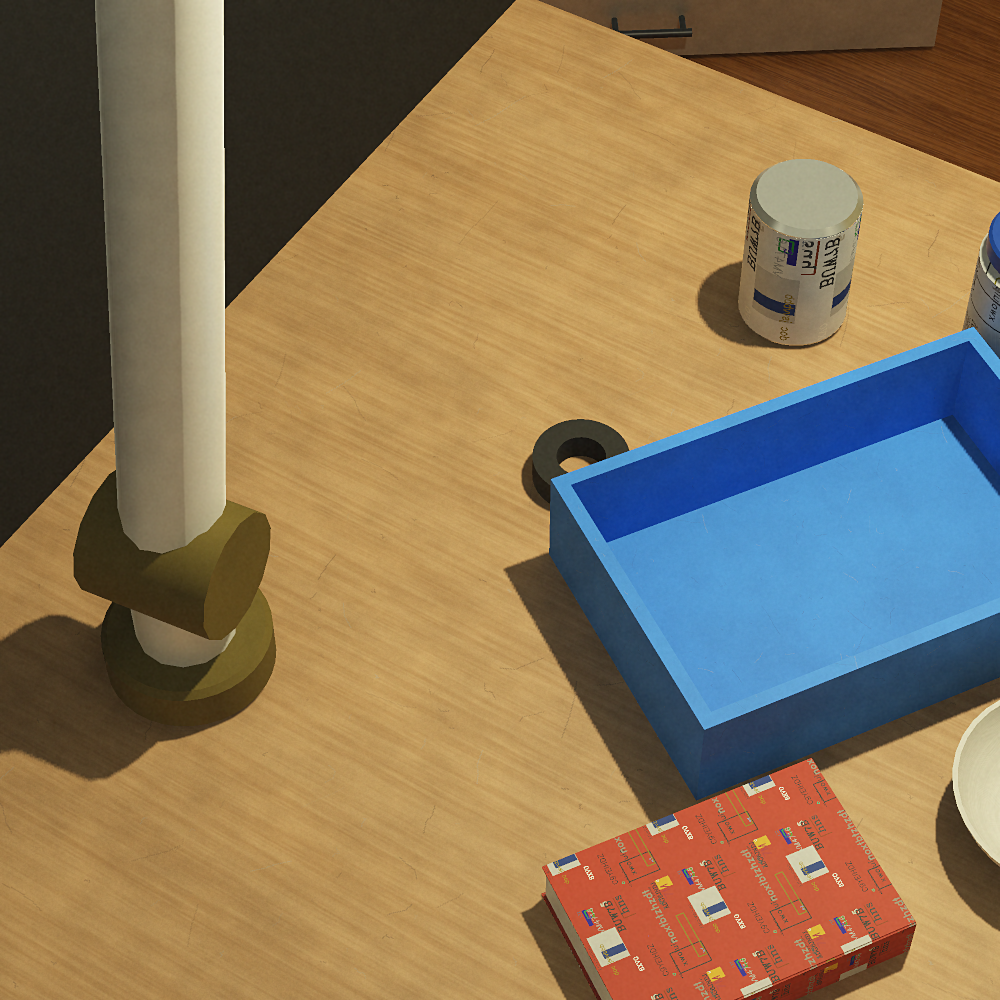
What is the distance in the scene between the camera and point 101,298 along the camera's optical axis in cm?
149.8

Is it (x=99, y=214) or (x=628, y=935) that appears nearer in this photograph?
(x=628, y=935)

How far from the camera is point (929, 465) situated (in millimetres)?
1554

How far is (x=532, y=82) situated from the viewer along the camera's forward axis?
1.79 metres

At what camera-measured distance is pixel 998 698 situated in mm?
1443

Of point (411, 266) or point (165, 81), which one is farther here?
point (411, 266)

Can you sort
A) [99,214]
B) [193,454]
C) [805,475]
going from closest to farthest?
[193,454] → [99,214] → [805,475]

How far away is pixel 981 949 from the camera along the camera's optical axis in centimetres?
133.8

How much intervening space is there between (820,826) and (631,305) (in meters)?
0.44

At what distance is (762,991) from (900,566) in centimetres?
32.7

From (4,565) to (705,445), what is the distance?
0.45 meters

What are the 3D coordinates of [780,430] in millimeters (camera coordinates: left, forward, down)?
(-177, 1507, -44)

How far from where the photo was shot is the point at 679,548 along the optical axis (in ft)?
4.96

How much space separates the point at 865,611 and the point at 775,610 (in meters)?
0.06

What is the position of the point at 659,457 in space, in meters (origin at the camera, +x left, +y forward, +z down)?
(-0.098, 1.471, -0.026)

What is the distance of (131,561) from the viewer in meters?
1.34

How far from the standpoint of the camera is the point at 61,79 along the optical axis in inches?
53.54
